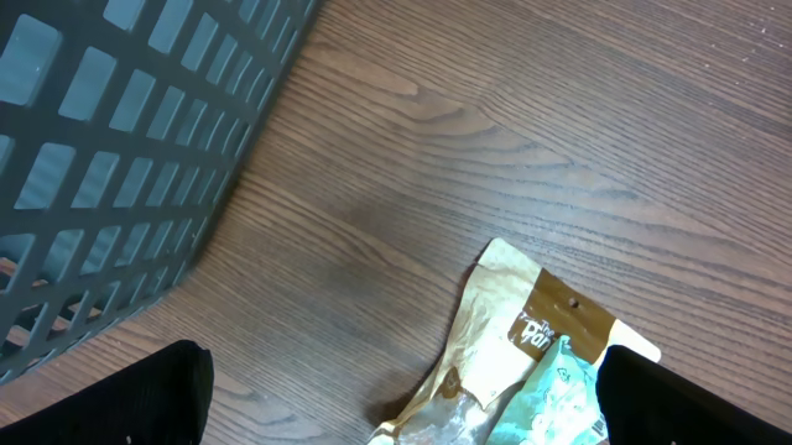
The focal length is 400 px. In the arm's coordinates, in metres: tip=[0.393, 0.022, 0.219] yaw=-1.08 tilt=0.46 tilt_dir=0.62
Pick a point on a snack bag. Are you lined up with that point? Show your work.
Snack bag: at (521, 309)
Where the gripper would land: (415, 266)
Gap right in the picture ≈ 0.082 m
Gap up in the picture ≈ -0.031 m
Picture right, in the arm's axes = (cos(yaw), sin(yaw)) = (cos(-1.08), sin(-1.08)) = (0.471, -0.882)
Picture up, in the arm's axes = (-sin(yaw), cos(yaw)) = (0.882, 0.471)
Move = gap right × picture right + gap up × picture up = 0.082 × (0.471, -0.882) + (-0.031) × (0.882, 0.471) = (0.011, -0.087) m
Target = tip + move = (0.393, 0.022) + (0.011, -0.087) = (0.404, -0.065) m
Distance to move = √(0.011² + (-0.087)²) = 0.088 m
Lined up (within 0.02 m)? 0.088 ≥ 0.02, so no
